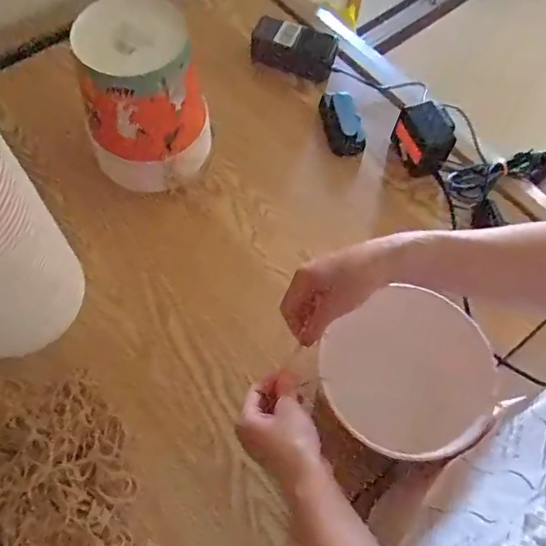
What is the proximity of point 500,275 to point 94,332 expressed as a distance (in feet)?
1.467

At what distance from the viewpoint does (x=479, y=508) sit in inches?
13.57

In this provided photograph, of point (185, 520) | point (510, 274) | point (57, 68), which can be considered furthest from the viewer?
point (57, 68)

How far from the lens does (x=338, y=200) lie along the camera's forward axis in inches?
28.23

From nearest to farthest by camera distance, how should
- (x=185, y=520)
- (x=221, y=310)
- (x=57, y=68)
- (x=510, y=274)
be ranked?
(x=510, y=274) < (x=185, y=520) < (x=221, y=310) < (x=57, y=68)

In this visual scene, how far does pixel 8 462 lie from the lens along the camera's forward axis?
50.4cm

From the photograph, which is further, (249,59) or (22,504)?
(249,59)

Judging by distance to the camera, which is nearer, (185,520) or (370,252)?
(370,252)

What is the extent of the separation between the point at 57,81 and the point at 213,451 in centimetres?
61.5

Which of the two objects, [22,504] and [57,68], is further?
[57,68]

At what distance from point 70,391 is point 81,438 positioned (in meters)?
0.055

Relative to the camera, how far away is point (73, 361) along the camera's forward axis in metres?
0.581

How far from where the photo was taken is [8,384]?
56.0cm

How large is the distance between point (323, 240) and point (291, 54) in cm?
31.0

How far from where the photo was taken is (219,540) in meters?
0.532

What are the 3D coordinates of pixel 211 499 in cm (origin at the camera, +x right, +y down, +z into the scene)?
(-6.6, 24.1, 54.4)

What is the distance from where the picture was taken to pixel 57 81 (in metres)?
0.781

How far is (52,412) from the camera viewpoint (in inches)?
21.08

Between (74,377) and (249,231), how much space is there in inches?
11.32

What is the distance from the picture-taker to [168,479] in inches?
21.40

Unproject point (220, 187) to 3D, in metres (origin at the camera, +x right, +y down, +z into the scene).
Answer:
(-0.074, -0.119, 0.698)

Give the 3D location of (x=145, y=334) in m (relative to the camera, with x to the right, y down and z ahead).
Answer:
(-0.157, 0.075, 0.616)

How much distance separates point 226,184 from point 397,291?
0.995ft
